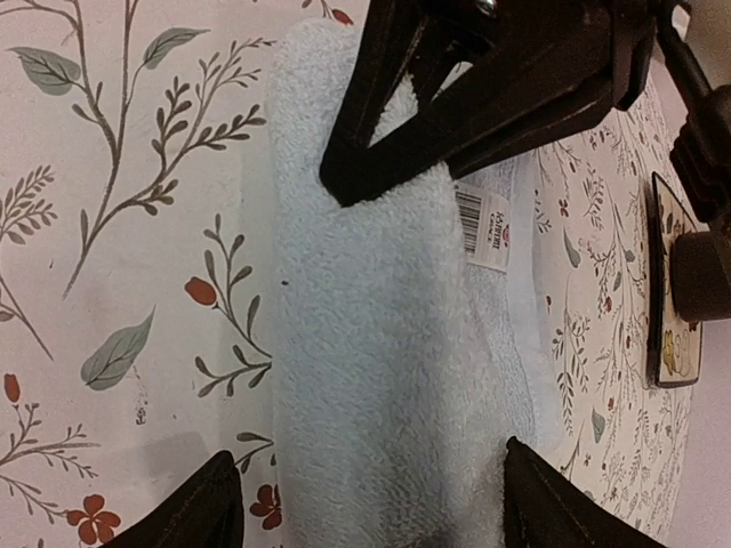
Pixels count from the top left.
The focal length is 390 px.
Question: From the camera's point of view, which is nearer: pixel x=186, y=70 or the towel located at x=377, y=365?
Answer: towel located at x=377, y=365

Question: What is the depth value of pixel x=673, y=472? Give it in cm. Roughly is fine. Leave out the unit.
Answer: 37

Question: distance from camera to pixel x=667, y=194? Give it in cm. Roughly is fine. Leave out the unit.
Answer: 33

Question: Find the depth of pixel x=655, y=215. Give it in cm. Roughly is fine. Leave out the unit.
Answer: 31

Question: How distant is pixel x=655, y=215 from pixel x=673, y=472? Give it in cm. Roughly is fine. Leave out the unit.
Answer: 36

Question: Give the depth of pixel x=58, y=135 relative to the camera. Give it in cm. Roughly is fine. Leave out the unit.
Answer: 9

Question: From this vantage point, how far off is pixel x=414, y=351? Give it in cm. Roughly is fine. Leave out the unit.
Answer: 9

